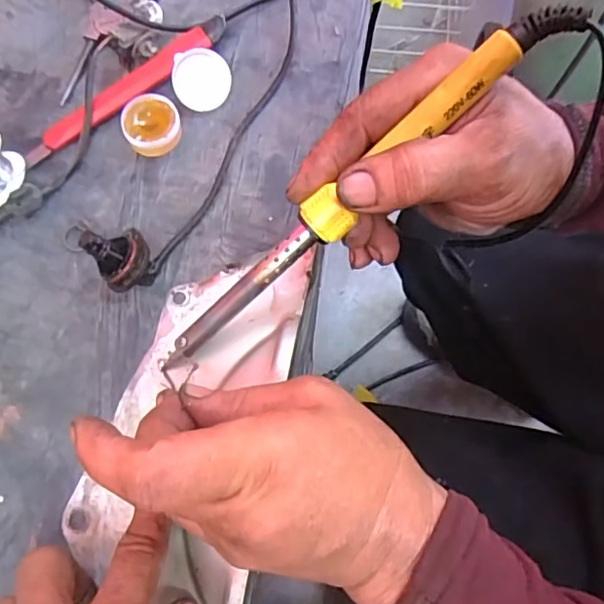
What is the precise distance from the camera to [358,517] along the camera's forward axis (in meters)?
0.21

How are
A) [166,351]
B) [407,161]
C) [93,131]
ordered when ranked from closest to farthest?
[407,161] < [166,351] < [93,131]

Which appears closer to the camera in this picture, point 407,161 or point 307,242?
point 407,161

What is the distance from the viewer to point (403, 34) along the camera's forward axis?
3.385 feet

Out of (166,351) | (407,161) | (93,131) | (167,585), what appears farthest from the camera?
(93,131)

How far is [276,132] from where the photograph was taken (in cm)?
33.7

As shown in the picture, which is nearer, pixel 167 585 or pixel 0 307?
pixel 167 585

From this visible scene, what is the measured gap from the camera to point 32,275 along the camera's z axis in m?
0.31

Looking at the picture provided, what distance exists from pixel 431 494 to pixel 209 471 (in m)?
0.10

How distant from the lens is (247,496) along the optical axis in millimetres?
194

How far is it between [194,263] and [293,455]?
149 millimetres

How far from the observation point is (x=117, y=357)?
0.30m

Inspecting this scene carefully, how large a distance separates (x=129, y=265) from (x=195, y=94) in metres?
0.12

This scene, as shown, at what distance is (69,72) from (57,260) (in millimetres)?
127

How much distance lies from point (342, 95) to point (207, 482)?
25.0 centimetres

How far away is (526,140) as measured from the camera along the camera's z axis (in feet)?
0.81

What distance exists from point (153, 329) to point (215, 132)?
4.93 inches

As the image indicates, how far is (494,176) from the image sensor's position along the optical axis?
24.0cm

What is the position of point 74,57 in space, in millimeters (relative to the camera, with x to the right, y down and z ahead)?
(-147, -154, 355)

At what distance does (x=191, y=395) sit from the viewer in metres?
0.25

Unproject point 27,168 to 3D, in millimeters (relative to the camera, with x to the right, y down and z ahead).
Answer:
(-163, -78, 325)

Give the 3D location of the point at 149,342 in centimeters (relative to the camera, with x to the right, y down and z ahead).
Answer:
(-8.5, 2.3, 30.2)

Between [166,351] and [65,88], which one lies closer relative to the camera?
[166,351]
